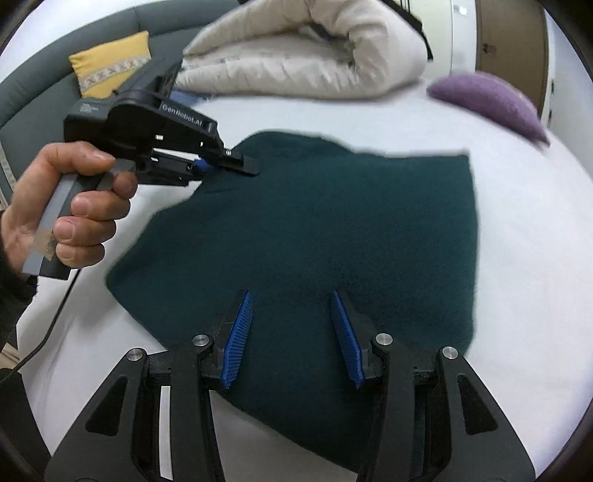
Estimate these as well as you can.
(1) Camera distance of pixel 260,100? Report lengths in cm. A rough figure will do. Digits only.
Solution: 32
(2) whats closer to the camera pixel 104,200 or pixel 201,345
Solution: pixel 201,345
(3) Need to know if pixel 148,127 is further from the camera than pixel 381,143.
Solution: no
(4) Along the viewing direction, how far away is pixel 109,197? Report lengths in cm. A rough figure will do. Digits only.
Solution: 12
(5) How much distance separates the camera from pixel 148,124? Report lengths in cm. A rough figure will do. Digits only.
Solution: 11
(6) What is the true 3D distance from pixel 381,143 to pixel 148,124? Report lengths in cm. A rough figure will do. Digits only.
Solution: 19
